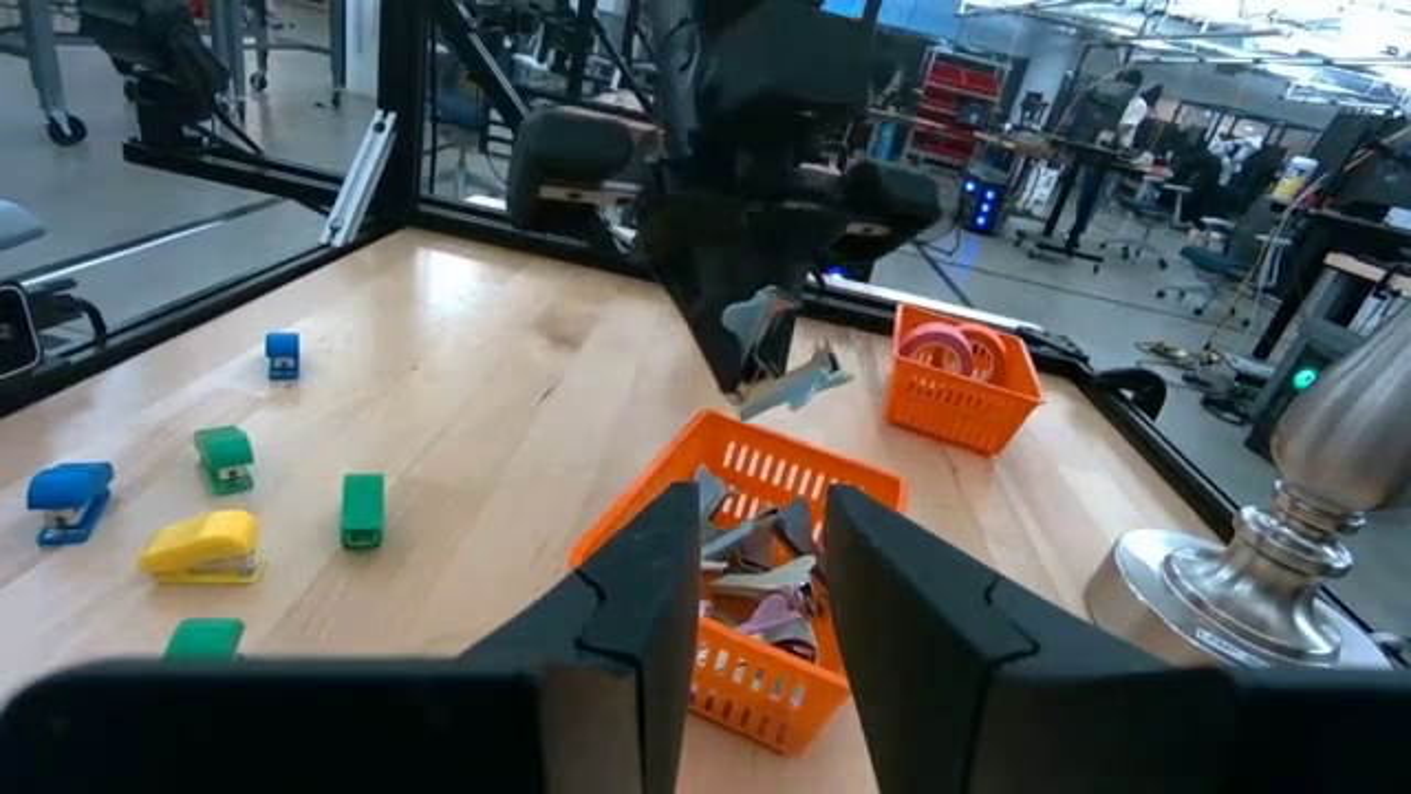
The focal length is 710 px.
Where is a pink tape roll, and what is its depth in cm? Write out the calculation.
Position in the image: (933, 345)
Edge pixels: (907, 334), (974, 356)
Size in the image = sqrt((974 - 907)^2 + (356 - 334)^2) = 71 px
Actual size ≈ 5.8 cm
Distance = focal length * actual size / size in the image = 710 * 5.8 / 71 = 58.0 cm
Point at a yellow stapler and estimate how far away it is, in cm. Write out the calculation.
Position in the image: (199, 552)
Edge pixels: (146, 546), (254, 546)
Size in the image = 254 - 146 = 108 px
Actual size ≈ 3.9 cm
Distance = focal length * actual size / size in the image = 710 * 3.9 / 108 = 25.6 cm
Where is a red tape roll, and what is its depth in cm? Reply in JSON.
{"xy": [986, 345], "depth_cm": 60.4}
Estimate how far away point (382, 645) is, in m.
0.27
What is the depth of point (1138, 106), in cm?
371.8
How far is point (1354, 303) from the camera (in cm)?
345.7
